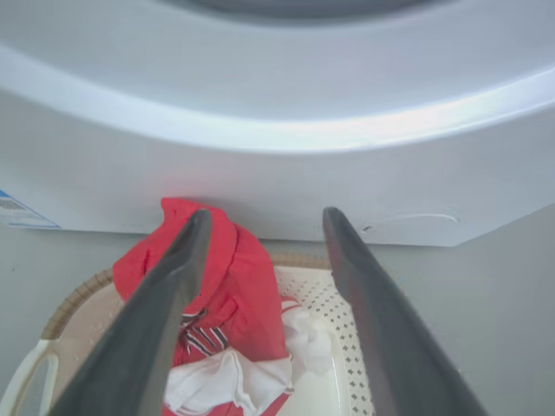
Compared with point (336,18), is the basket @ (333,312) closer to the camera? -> no
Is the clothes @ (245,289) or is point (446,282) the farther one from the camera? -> point (446,282)
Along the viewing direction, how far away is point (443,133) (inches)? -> Roughly 7.3 in.
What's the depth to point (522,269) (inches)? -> Around 17.5 in.
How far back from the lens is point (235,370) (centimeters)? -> 25.8 cm from the camera.
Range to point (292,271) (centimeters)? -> Approximately 26.4 cm.
